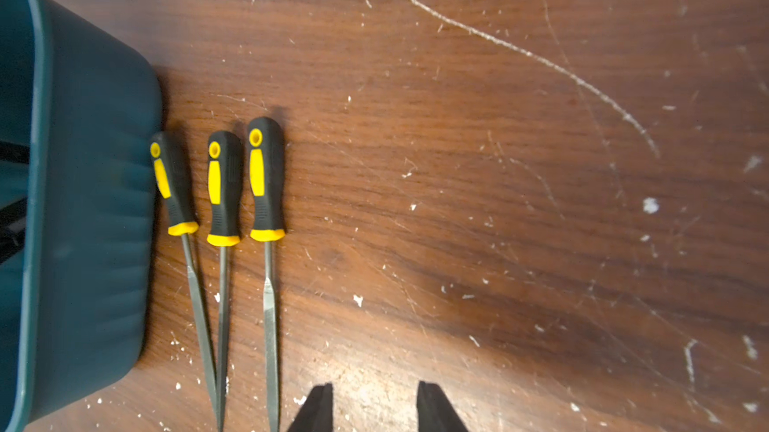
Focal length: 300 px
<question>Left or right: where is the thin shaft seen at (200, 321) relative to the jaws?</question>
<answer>Pretty sure it's left.</answer>
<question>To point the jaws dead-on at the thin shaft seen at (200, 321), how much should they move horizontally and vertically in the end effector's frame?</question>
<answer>To line the gripper up with the thin shaft seen at (200, 321) in its own frame, it should move 11.0 centimeters to the left and 4.6 centimeters down.</answer>
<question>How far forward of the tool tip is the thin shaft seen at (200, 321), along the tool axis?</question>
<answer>Roughly 8.7 centimeters.</answer>
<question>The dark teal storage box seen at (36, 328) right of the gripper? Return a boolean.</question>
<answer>False</answer>
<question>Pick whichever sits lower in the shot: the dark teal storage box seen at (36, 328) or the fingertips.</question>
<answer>The fingertips are lower in the shot.</answer>
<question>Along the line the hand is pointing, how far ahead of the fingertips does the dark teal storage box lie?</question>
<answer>Looks like 5.3 centimeters.</answer>
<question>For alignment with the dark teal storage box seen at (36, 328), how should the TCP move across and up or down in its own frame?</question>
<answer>It's 17.2 centimeters to the left and 2.0 centimeters down.</answer>
